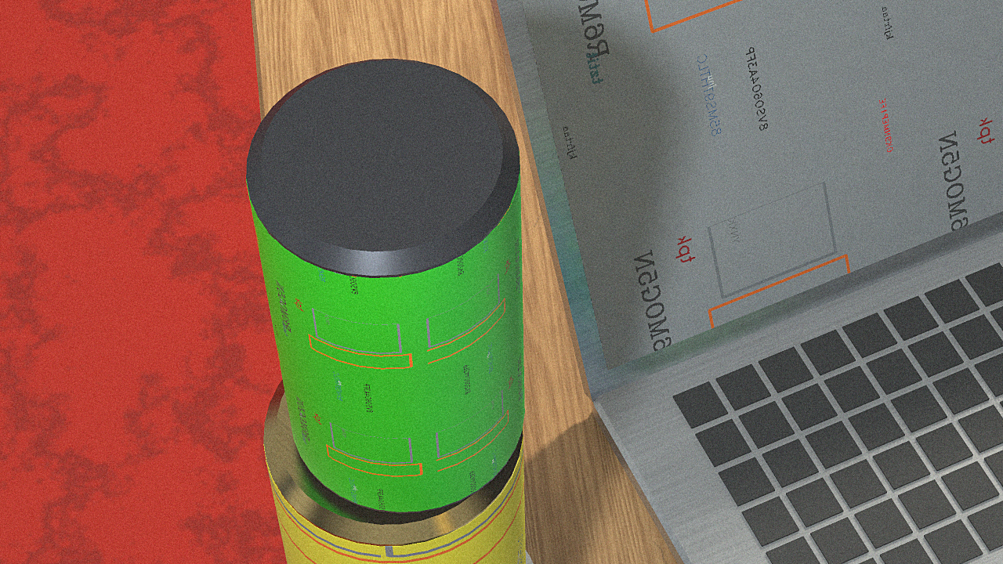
### Camera distance of the can @ (394, 280) (centimeters)? A rough figure will do.
Along the camera's viewing axis, the can @ (394, 280) is 53 centimeters out.

### How far away does the point at (723, 362) sit from the point where this was shot (centimeters)? A rough figure will do.
The picture puts the point at (723, 362) at a depth of 89 centimeters.

### how far away is the can @ (394, 280) from the point at (723, 362)
Give it in centimeters. A rough figure will do.
The point at (723, 362) and the can @ (394, 280) are 39 centimeters apart.

### Checking: how far is the point at (114, 514) from my camera right now (centimeters)? A rough figure will do.
The scene depth at the point at (114, 514) is 169 centimeters.

